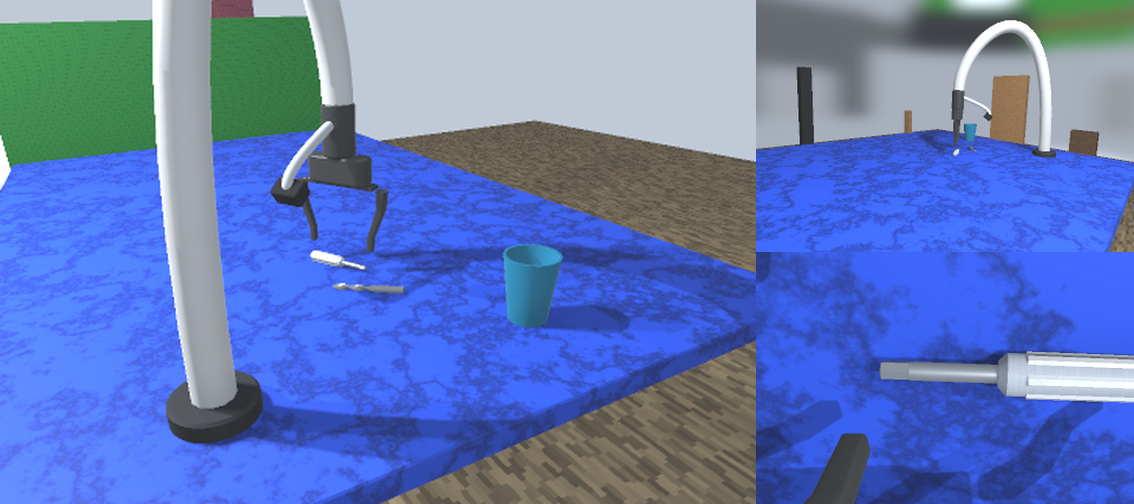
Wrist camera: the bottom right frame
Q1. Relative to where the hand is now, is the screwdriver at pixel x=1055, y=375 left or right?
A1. right

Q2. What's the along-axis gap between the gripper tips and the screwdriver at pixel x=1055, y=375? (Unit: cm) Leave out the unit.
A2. 2.1

